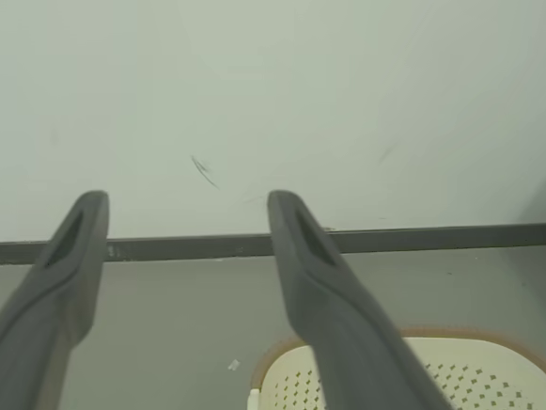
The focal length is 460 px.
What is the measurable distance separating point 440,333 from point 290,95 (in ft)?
1.00

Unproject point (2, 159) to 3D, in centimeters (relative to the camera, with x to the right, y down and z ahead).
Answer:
(-37.2, -5.9, 58.5)

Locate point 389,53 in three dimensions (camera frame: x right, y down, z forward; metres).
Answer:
(0.140, -0.182, 0.558)

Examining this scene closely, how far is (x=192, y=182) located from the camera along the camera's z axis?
0.66 m

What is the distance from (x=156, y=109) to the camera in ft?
1.86

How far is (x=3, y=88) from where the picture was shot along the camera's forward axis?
0.51 metres

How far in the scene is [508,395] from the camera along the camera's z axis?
20.12 inches

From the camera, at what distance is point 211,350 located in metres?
0.62

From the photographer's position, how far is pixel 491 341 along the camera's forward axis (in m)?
0.49

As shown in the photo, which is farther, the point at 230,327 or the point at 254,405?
the point at 230,327

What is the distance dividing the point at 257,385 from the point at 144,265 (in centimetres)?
33.9

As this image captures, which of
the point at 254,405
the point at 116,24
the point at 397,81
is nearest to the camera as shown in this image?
the point at 254,405

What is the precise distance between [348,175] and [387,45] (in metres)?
0.20

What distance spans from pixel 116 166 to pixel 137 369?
0.26 metres

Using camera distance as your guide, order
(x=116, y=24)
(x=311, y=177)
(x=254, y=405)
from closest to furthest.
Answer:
(x=254, y=405) → (x=116, y=24) → (x=311, y=177)

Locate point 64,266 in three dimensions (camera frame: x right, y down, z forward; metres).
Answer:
(-0.038, 0.012, 0.083)

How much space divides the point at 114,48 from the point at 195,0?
0.11 m

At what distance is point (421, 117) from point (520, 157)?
17.5 cm

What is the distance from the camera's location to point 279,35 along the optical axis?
0.52 metres

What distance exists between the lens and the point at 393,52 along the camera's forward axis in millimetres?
559

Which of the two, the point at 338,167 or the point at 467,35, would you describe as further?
the point at 338,167

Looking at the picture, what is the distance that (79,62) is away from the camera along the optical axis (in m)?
0.51
